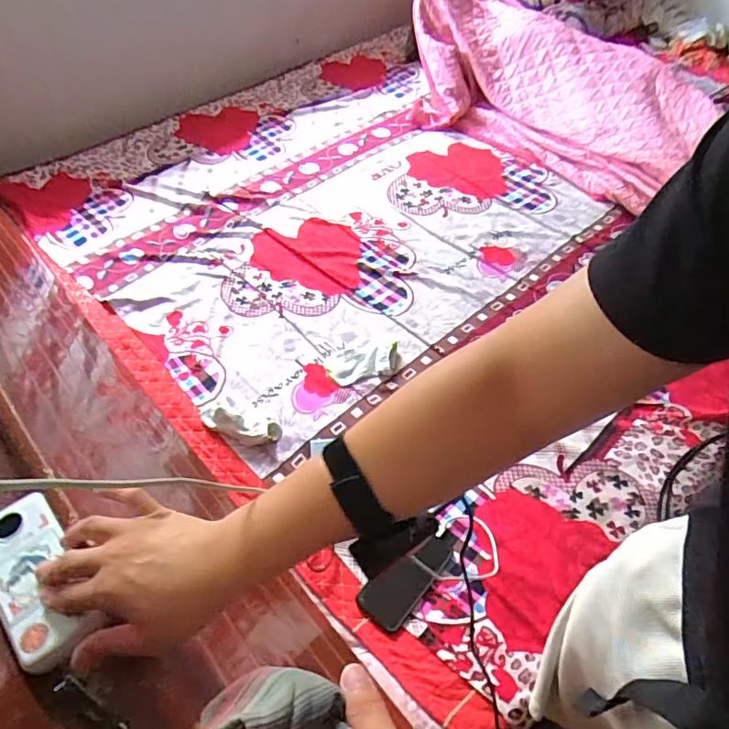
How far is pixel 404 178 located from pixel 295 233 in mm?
372

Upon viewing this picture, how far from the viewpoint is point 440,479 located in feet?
1.15

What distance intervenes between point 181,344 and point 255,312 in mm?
175

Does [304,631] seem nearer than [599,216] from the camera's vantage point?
Yes

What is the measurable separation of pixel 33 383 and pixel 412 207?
1.06 m

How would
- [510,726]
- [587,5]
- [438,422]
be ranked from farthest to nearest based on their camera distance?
[587,5] → [510,726] → [438,422]

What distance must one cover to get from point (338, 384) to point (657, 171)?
1072 mm

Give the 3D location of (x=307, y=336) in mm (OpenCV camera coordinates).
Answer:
(-125, -61, 1116)

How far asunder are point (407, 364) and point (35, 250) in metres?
0.96

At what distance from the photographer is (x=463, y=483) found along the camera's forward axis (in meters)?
0.36

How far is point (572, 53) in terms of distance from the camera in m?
1.70

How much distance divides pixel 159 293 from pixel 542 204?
104.0 centimetres

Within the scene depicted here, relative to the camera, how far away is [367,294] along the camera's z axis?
1.20m

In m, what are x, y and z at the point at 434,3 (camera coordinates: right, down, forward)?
(0.228, -1.176, 1.669)

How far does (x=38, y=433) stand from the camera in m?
1.22

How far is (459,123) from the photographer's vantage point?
1644 mm

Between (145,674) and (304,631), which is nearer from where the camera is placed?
(145,674)

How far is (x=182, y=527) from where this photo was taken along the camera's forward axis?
391mm

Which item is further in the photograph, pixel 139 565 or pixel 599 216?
pixel 599 216

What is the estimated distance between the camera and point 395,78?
1.88 meters

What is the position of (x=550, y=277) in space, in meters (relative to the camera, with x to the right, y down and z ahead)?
(0.444, -0.206, 1.222)

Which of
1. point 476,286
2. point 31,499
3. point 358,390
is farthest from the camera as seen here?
point 476,286

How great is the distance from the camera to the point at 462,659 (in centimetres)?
73.0
